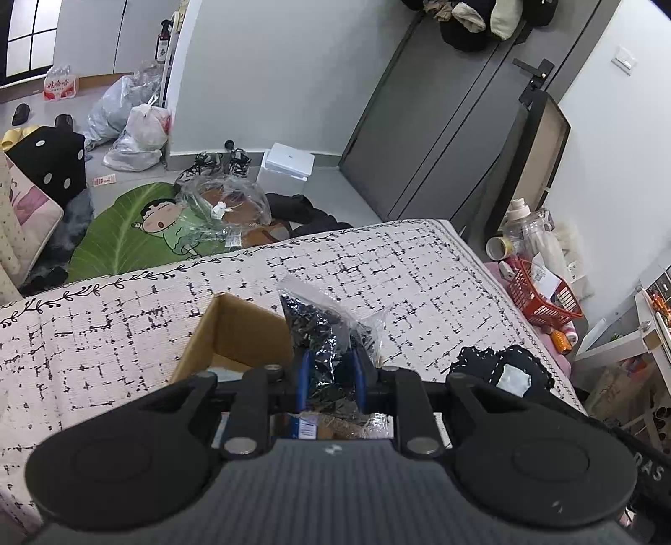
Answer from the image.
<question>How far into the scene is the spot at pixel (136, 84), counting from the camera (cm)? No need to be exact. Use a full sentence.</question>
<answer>Relative to the camera, the spot at pixel (136, 84) sits at a depth of 91 centimeters.</answer>
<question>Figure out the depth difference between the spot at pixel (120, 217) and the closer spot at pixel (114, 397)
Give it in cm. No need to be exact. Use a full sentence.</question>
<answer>The difference in camera distance, the spot at pixel (120, 217) minus the spot at pixel (114, 397), is 63 centimeters.</answer>
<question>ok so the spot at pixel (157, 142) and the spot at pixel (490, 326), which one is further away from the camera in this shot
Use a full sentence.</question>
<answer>Depth comparison of the spot at pixel (157, 142) and the spot at pixel (490, 326): the farther is the spot at pixel (157, 142).</answer>
